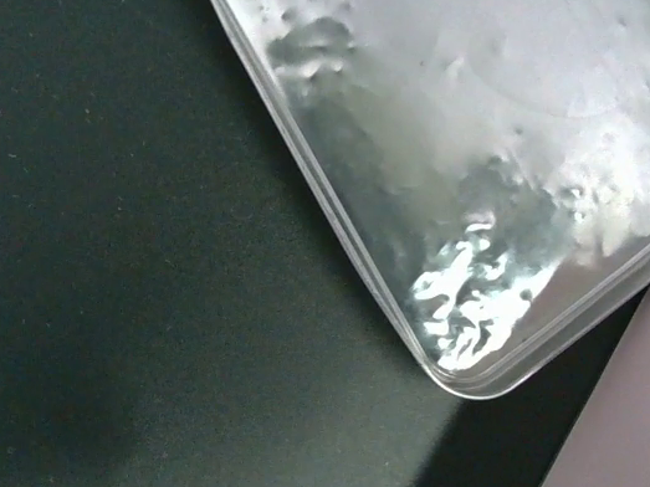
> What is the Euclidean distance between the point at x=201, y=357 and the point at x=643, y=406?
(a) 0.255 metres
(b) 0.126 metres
b
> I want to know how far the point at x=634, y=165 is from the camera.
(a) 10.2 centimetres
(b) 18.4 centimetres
b
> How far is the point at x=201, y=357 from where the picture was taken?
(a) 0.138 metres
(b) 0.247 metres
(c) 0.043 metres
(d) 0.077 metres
a
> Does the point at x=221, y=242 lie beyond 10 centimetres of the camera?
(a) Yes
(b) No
a
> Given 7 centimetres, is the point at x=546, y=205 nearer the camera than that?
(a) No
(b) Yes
a
